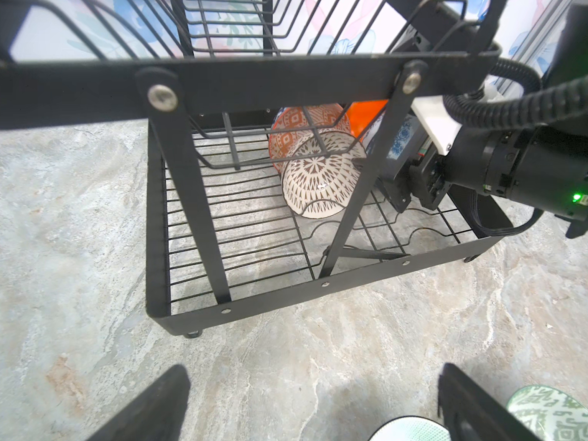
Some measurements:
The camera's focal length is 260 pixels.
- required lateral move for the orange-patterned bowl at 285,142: left
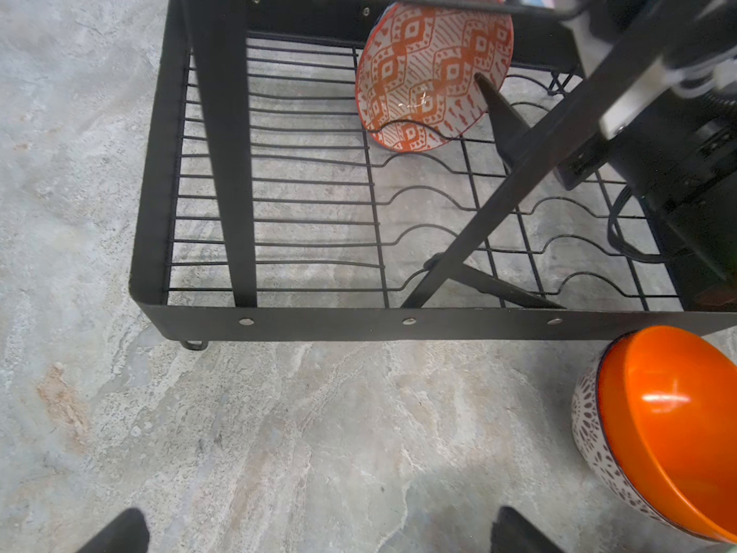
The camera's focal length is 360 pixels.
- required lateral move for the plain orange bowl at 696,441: right
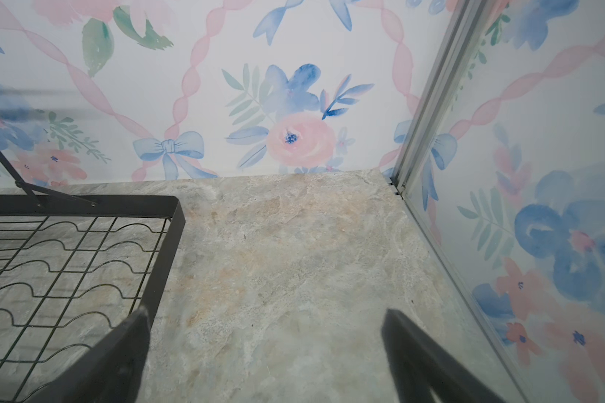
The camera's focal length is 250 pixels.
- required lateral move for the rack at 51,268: left
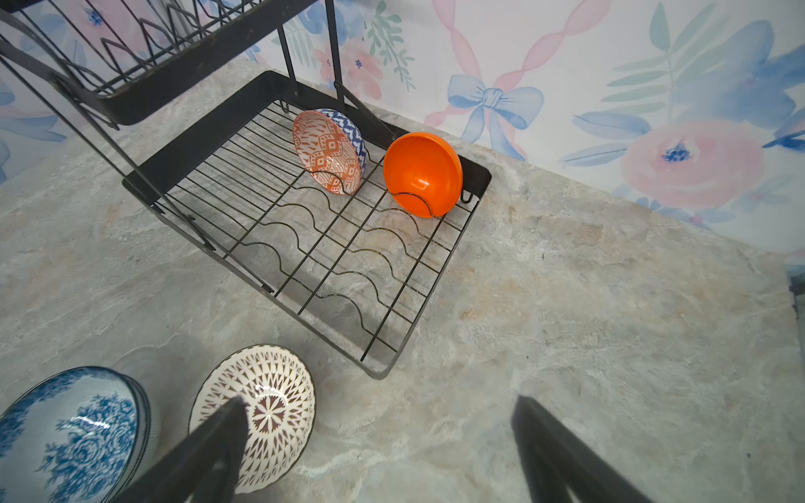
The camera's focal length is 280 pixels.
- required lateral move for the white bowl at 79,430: left
